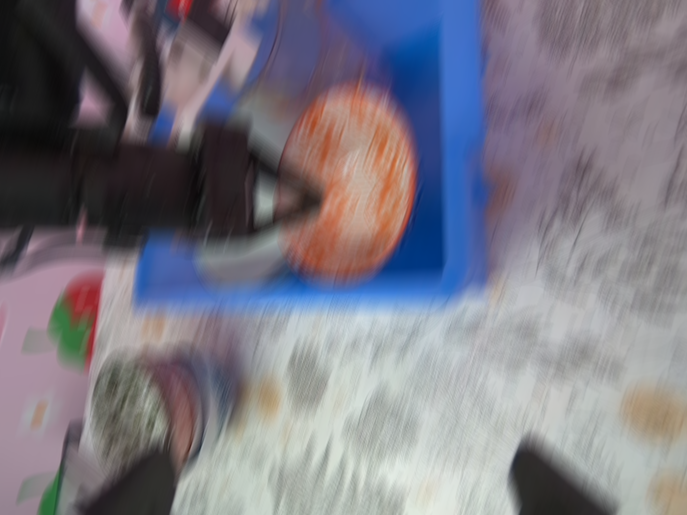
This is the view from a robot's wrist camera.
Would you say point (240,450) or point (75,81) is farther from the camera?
point (240,450)
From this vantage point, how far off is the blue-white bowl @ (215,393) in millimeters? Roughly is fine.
359
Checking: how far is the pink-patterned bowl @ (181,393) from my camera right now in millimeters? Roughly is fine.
332
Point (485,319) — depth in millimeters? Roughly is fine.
254
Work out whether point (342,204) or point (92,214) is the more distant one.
point (342,204)
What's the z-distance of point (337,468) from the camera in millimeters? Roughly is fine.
311
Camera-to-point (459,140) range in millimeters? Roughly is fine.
181
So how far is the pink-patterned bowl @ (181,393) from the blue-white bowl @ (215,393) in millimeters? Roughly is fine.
36
